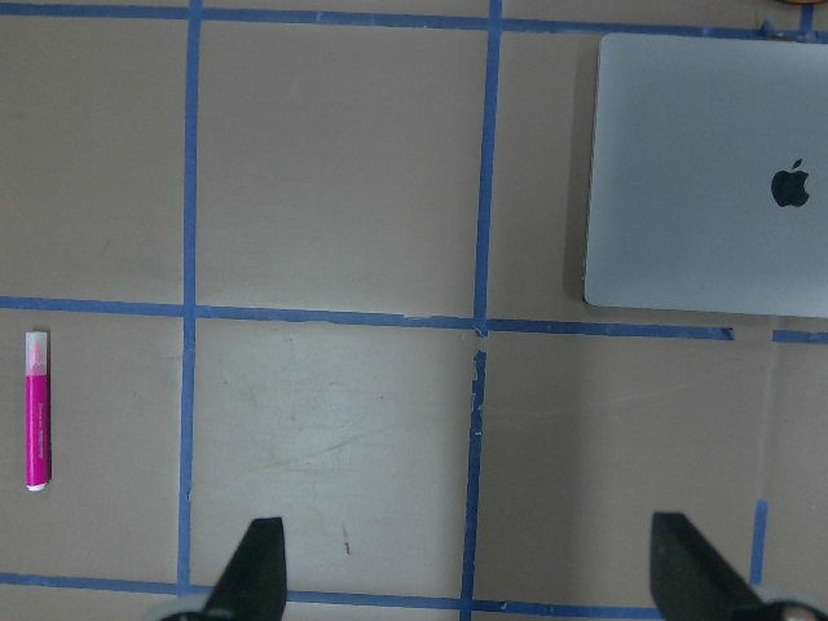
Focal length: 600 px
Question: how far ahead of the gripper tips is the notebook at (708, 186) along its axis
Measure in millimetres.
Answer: ~322 mm

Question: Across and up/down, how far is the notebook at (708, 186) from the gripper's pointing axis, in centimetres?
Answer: 21.6 cm right; 12.3 cm up

